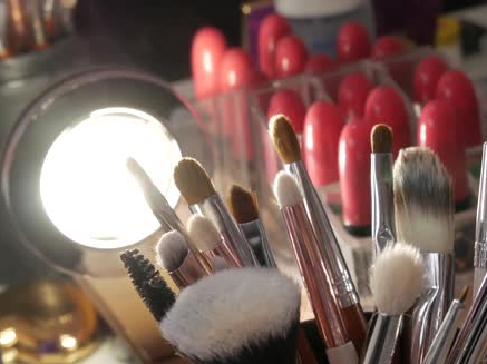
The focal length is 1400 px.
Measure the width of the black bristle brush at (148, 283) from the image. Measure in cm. 1.0 centimetres or so.
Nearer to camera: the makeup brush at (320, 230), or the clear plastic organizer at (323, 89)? The makeup brush is closer to the camera.
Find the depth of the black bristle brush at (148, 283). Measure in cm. 50.3 centimetres from the camera.
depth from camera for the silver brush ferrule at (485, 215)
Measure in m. It's 0.543 metres away.
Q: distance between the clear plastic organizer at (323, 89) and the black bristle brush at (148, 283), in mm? Close to 278 millimetres.
